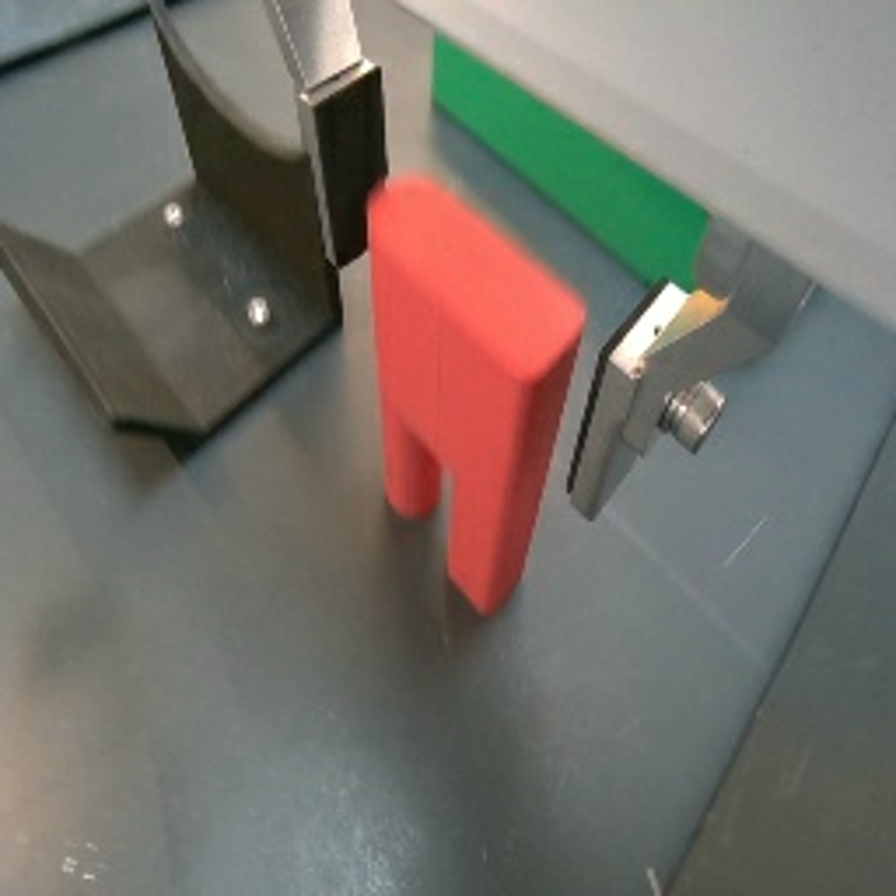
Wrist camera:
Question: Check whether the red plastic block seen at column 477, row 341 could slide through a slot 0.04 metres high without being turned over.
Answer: No.

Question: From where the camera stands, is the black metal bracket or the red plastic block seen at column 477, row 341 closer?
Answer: The red plastic block.

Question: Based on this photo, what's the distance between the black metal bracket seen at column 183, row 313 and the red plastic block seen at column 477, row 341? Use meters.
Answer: ~0.184 metres.

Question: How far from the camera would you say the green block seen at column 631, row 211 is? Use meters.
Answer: ~0.273 metres.

